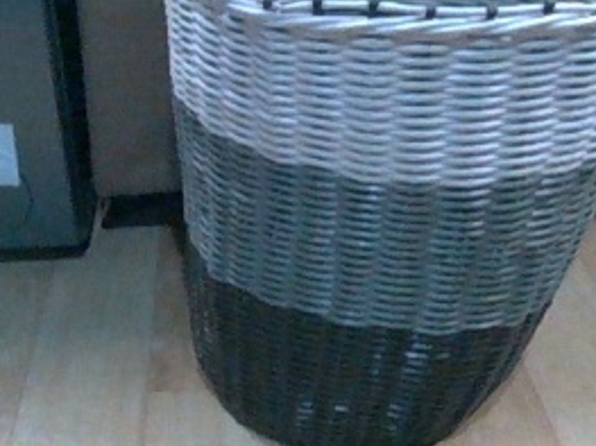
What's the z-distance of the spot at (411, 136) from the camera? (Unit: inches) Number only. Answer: 24
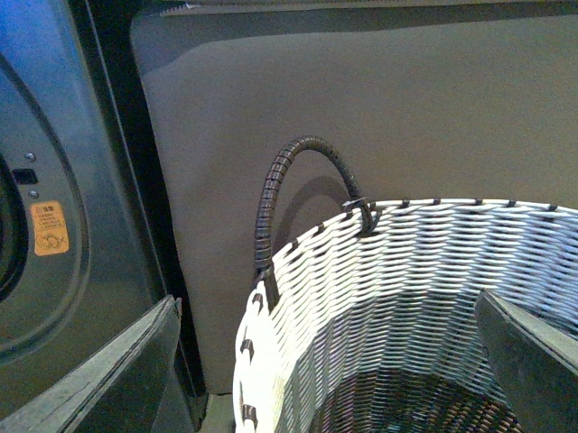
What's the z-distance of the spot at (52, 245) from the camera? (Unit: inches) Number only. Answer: 15
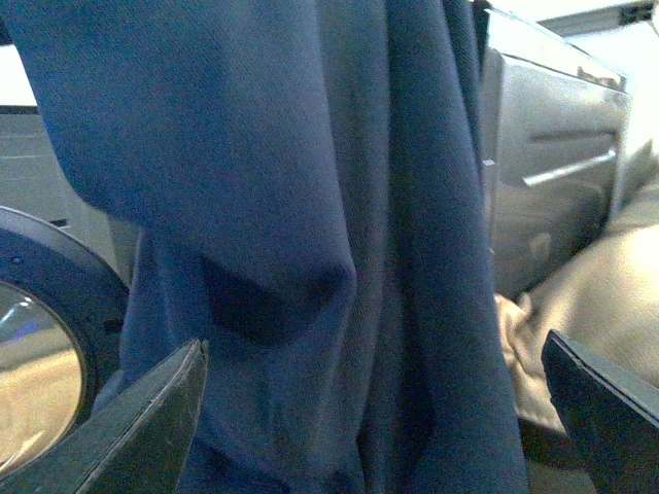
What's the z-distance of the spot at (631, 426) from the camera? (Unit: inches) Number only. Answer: 3
